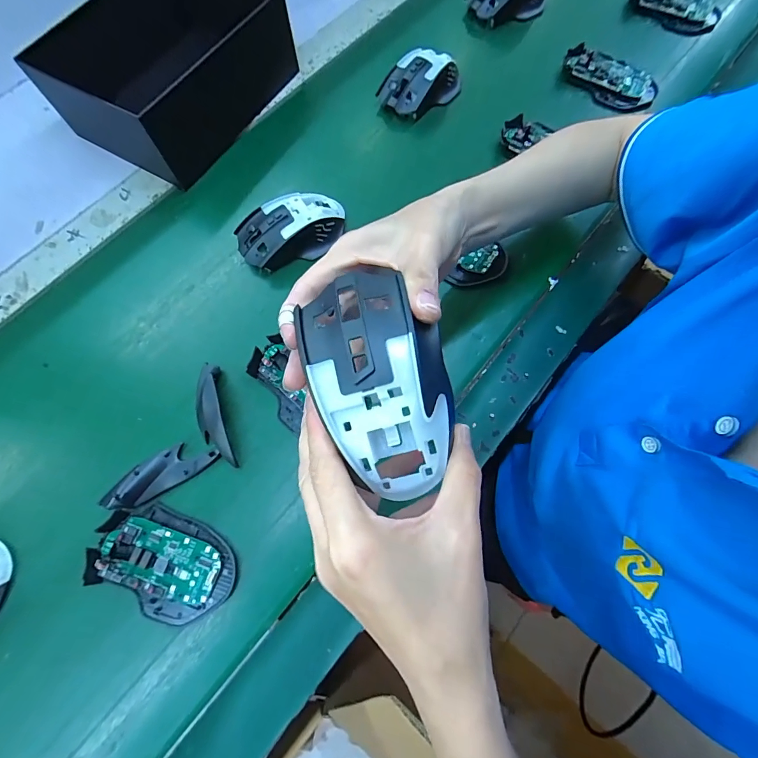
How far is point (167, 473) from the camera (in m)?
0.32
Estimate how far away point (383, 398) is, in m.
0.17
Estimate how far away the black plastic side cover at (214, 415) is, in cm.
34.5
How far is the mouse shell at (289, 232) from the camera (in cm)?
40.0
